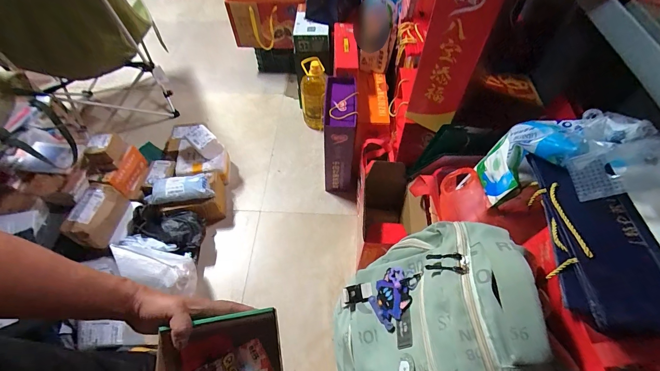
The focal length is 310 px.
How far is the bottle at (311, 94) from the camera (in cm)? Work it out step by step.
Opposite edges: (314, 56), (312, 129)
Real size: about 36.2 cm
Size in pixels = sqrt((314 - 312)^2 + (129 - 56)^2) = 73 px
Depth = focal length * real size / size in pixels = 310 * 36.2 / 73 = 153.7 cm
